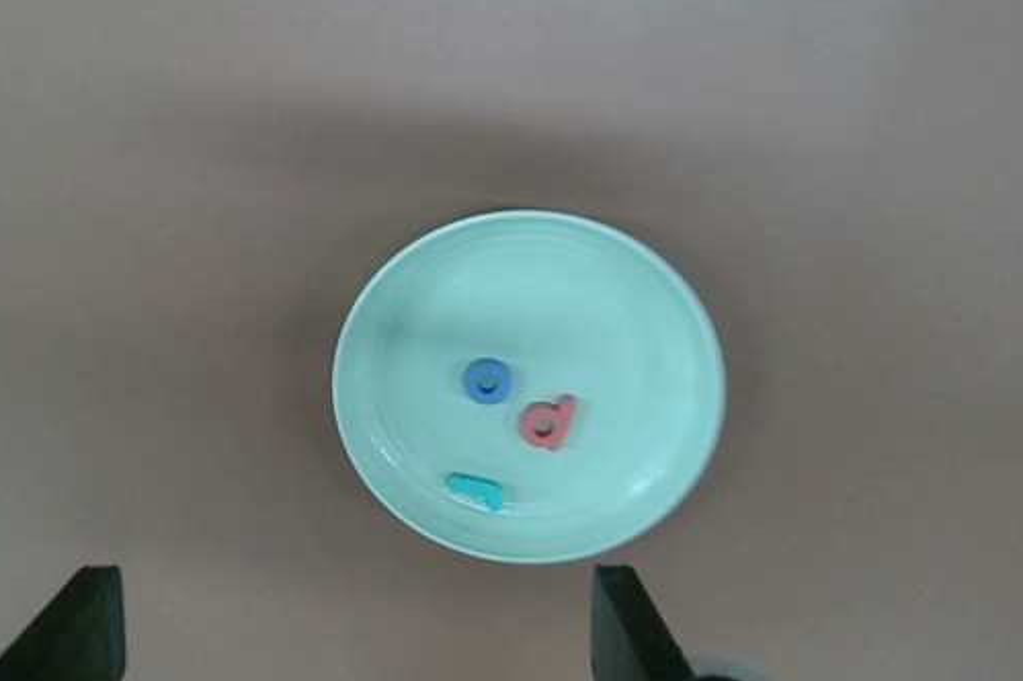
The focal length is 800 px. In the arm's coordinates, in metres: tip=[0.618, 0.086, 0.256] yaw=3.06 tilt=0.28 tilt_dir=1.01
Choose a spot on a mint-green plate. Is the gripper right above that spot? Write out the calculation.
Mint-green plate: at (556, 294)
Going straight down, the gripper lands at: (453, 243)
Offset right in the picture ≈ 0.053 m
Offset up in the picture ≈ -0.029 m
Picture right, in the arm's axes = (cos(yaw), sin(yaw)) = (cos(3.06), sin(3.06)) = (-0.997, 0.082)
Picture up, in the arm's axes = (-sin(yaw), cos(yaw)) = (-0.082, -0.997)
Move = offset right × picture right + offset up × picture up = 0.053 × (-0.997, 0.082) + (-0.029) × (-0.082, -0.997) = (-0.050, 0.033) m
New position = tip + move = (0.618, 0.086) + (-0.050, 0.033) = (0.568, 0.119) m
Distance to move = √((-0.050)² + 0.033²) = 0.060 m
Lined up (within 0.02 m)? 0.060 ≥ 0.02, so no
